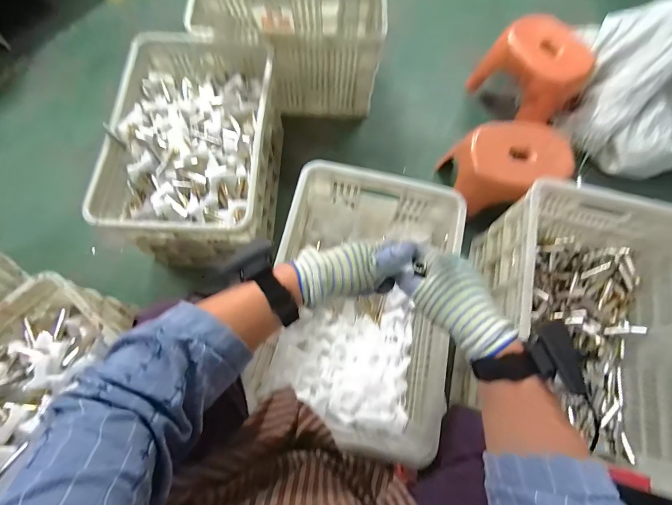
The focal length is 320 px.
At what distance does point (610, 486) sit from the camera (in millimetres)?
293

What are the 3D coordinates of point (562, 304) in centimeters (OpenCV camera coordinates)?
(53.2, 12.5, 78.0)

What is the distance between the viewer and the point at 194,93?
32.54 inches

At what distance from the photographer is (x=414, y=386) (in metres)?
0.678

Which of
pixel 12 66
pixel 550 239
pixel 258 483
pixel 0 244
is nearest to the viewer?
pixel 258 483

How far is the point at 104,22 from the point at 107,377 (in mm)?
1437

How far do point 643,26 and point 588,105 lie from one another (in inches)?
9.11

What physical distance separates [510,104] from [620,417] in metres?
0.999

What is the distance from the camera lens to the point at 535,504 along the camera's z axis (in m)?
0.290

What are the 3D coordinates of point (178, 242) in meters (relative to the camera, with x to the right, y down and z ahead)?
(-0.364, -0.023, 0.736)

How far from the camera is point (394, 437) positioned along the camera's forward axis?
678mm

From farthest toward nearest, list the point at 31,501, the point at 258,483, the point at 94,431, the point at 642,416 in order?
1. the point at 642,416
2. the point at 258,483
3. the point at 94,431
4. the point at 31,501

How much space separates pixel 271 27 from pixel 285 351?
0.786 m

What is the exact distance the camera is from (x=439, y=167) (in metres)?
1.045

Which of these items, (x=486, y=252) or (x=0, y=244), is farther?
(x=0, y=244)

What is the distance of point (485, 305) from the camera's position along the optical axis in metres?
0.355

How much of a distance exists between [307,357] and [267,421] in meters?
0.247

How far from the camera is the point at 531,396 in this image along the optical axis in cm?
32.7

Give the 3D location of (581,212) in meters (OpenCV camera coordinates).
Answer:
(0.559, -0.089, 0.764)

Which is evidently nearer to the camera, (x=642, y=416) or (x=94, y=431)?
(x=94, y=431)

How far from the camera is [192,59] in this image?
0.835m

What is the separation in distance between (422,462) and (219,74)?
102.4 cm

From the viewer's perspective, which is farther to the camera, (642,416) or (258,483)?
(642,416)
